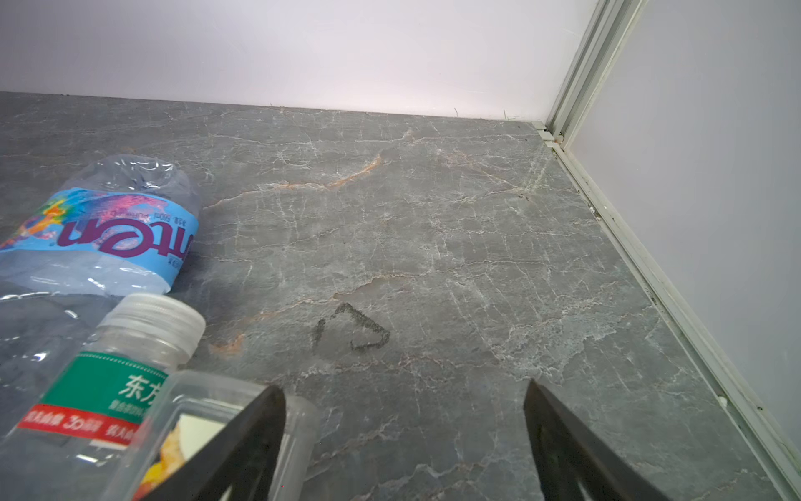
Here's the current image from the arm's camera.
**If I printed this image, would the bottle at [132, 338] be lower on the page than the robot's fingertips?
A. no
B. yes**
A.

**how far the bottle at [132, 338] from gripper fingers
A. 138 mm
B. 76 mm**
A.

